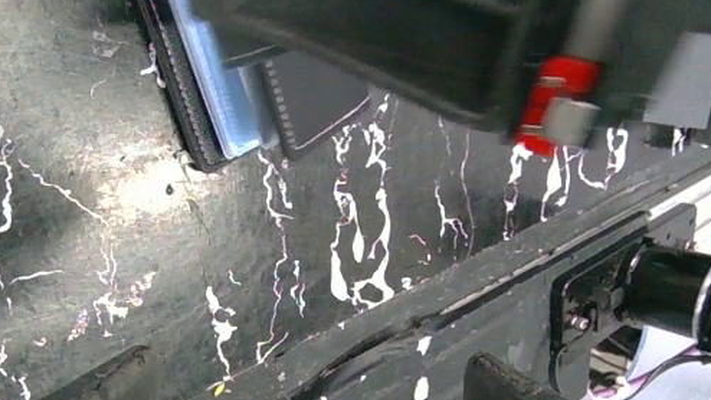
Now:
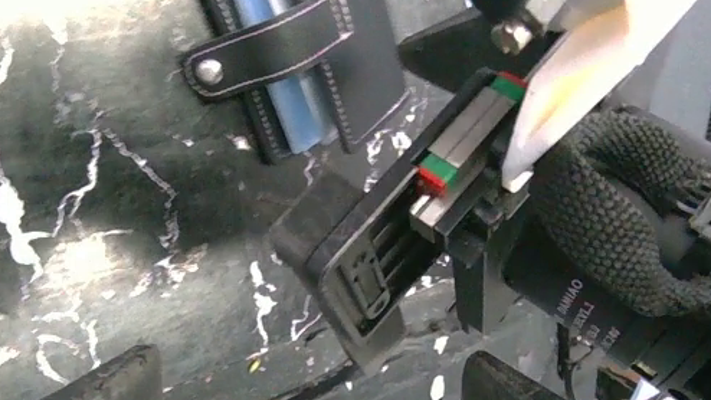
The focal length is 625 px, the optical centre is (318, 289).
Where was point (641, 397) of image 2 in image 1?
[638, 370]
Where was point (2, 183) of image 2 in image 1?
out of view
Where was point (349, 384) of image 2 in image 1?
[324, 399]
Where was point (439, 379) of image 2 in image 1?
[423, 380]
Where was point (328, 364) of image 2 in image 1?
[302, 377]
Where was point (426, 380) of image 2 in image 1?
[409, 383]
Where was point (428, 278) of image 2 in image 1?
[408, 279]
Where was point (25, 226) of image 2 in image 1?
out of view
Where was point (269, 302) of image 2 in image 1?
[229, 328]
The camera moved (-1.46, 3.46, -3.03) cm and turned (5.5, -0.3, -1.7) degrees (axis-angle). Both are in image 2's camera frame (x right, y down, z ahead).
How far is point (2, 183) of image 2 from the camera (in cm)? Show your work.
In image 1: out of view, so can't triangulate
Estimated depth ~ 21.4 cm
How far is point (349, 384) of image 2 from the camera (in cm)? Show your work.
In image 1: (324, 399)
Lens distortion: small
Without the rotation = (324, 399) rotated by (-5.5, 0.3, 1.7) degrees = (323, 462)
Shift in y = 462 - 384 = 78 px
Pixels from centre = 462 - 289 = 173 px
Depth = (focal length * move down - pixels from centre * move ahead) / shift = (625 * 3.46 - 173 * (-3.03)) / 78 = (2162.5 - (-524.19)) / 78 = 2686.69 / 78 = 34.4 cm
